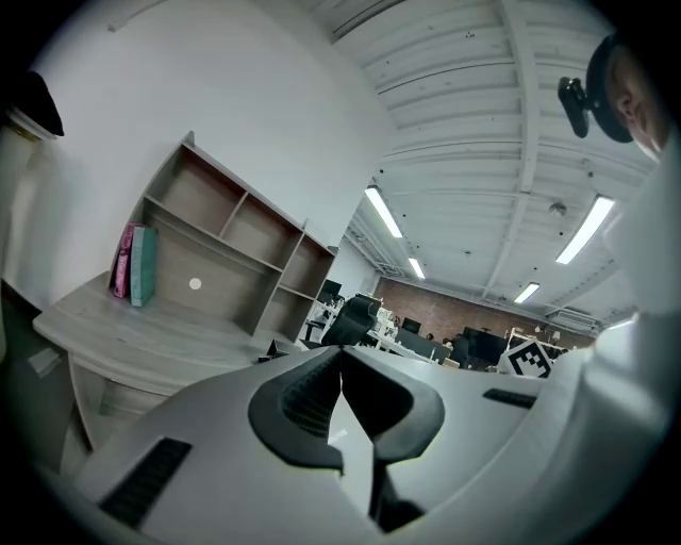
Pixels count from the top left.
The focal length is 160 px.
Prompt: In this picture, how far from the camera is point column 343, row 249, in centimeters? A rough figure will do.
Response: Roughly 453 centimeters from the viewpoint.

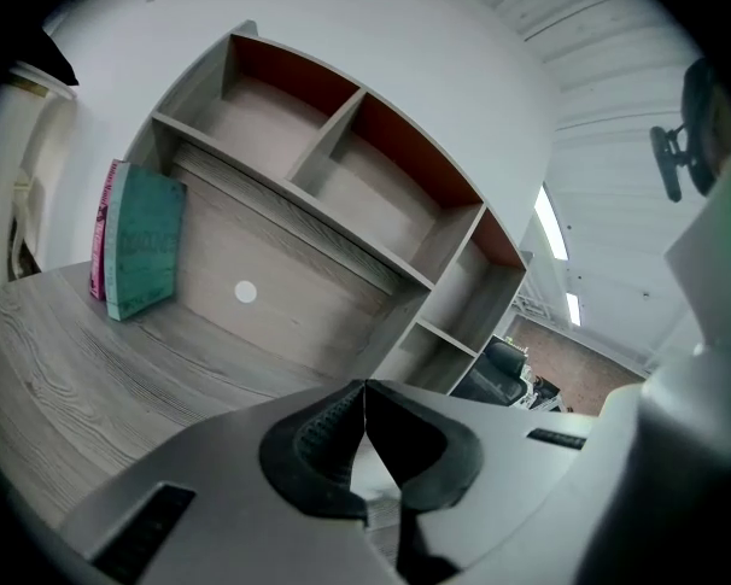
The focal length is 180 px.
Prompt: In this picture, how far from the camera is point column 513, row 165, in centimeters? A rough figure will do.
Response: Roughly 46 centimeters from the viewpoint.

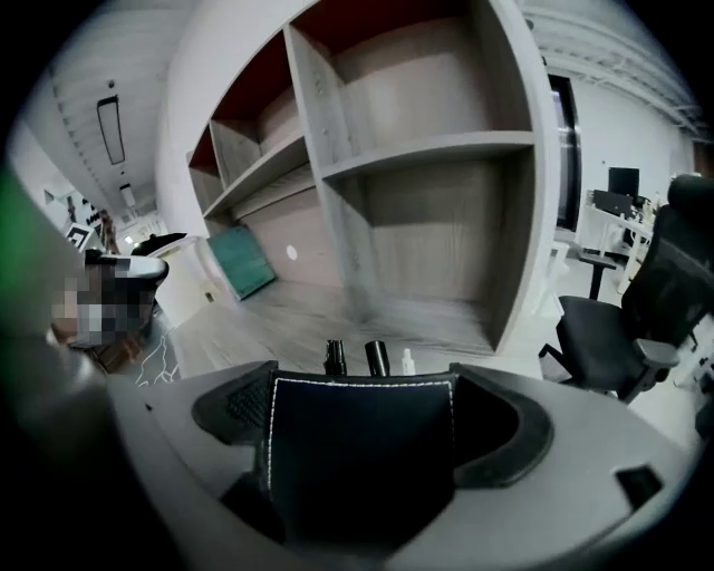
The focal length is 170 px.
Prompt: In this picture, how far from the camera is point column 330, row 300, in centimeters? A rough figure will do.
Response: Roughly 44 centimeters from the viewpoint.

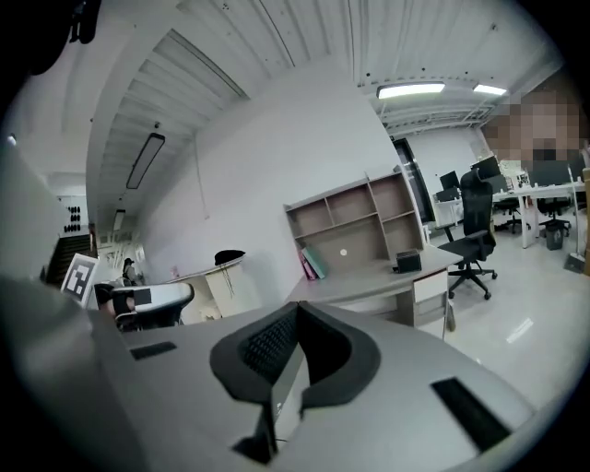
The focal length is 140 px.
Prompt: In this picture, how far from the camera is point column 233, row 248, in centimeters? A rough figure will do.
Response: Roughly 135 centimeters from the viewpoint.

